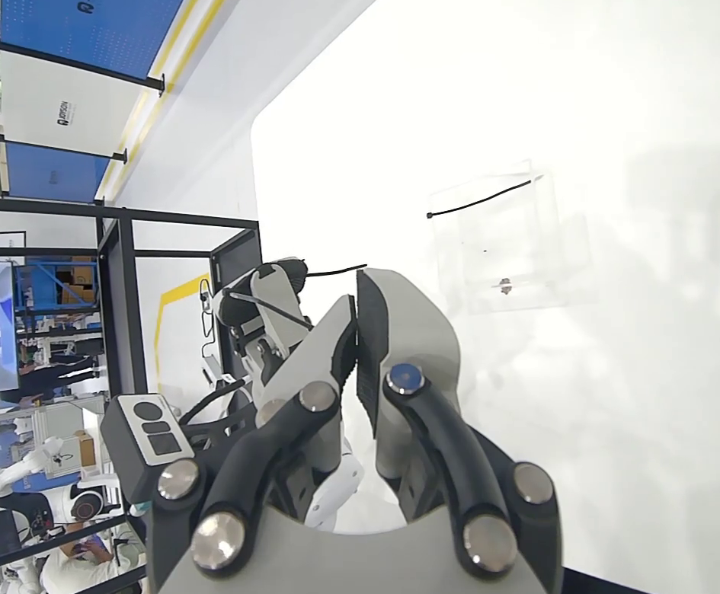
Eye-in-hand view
1. What's the depth to the surface at (297, 232) (cm)? Leave out the unit.
55.2
2. What's the depth to the surface at (603, 471) (cm)? Leave out the unit.
27.9
3. What's the depth to the surface at (596, 61) (cm)? Leave out the unit.
25.5
4. What's the depth to the surface at (280, 455) (cm)? Leave out the unit.
7.5
